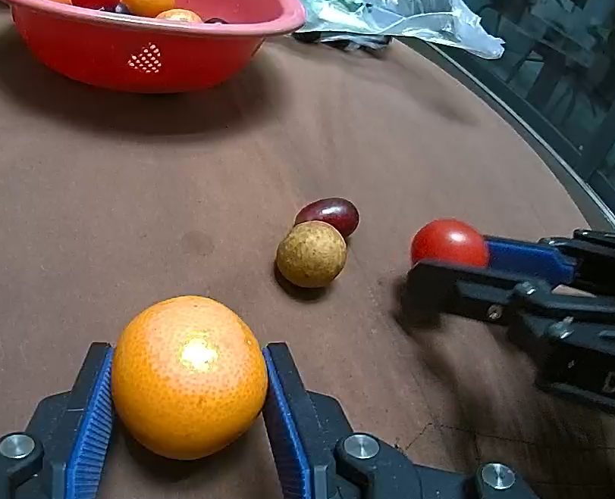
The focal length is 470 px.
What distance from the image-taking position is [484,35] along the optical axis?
1.133 ft

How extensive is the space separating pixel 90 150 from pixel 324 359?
13.4cm

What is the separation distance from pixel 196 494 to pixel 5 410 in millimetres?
59

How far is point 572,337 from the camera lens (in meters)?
0.111

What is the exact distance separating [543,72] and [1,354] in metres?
2.682

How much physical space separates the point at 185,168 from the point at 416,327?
123mm

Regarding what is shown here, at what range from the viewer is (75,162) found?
180 millimetres

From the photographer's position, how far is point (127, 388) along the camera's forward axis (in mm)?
93

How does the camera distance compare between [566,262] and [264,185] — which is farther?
[264,185]

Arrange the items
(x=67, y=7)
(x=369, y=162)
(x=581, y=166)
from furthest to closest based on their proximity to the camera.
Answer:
(x=581, y=166) → (x=369, y=162) → (x=67, y=7)

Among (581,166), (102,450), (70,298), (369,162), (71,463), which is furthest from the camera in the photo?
(581,166)

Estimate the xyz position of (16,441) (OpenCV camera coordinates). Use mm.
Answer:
(-51, 37, 68)

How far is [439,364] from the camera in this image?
18.3 cm

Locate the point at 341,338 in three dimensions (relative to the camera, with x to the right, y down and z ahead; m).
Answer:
(0.013, 0.033, 0.172)

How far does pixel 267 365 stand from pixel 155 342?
0.030 m

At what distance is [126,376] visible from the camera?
3.67 inches

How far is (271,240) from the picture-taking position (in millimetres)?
193

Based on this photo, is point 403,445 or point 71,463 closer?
point 71,463

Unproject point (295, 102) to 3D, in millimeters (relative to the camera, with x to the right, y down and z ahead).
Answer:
(-5, -93, 288)

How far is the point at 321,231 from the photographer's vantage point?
17.3 cm

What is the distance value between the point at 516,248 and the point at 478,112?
0.287 m

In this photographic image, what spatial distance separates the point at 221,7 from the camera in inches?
11.86
